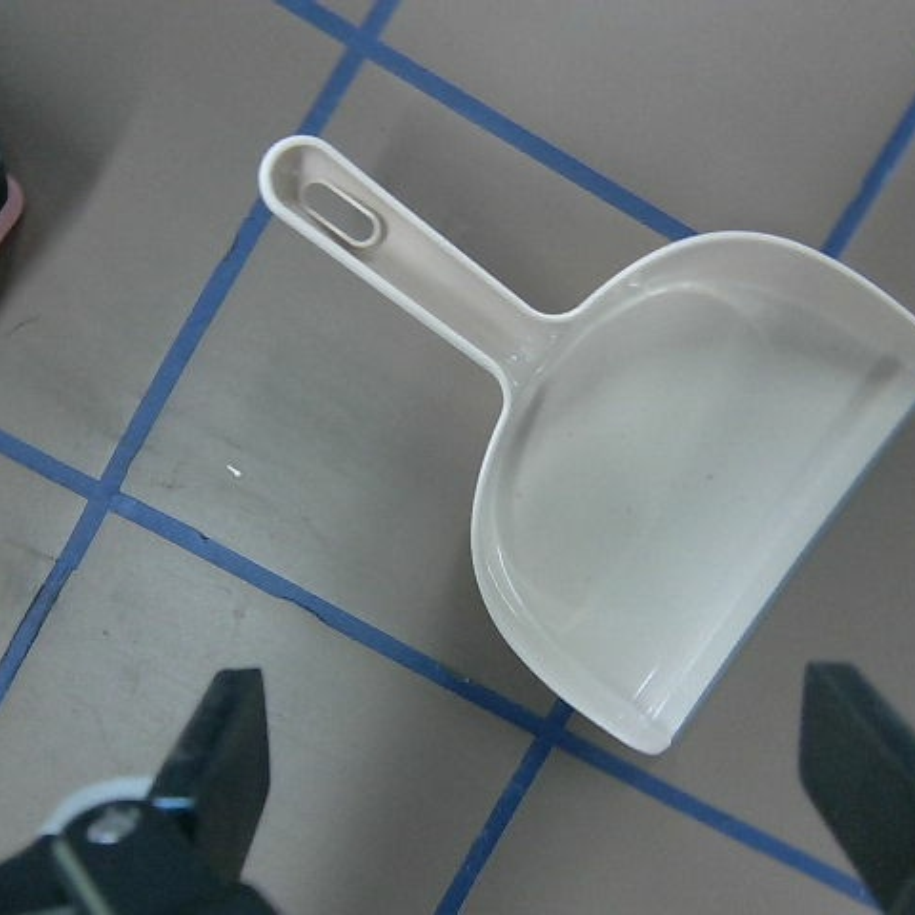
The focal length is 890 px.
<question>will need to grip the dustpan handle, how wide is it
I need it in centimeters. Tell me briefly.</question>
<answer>A grasp on the dustpan handle requires a jaw opening of about 3.4 centimetres.</answer>
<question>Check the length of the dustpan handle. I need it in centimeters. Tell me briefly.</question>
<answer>The real-world length of the dustpan handle comes to approximately 14.4 centimetres.</answer>
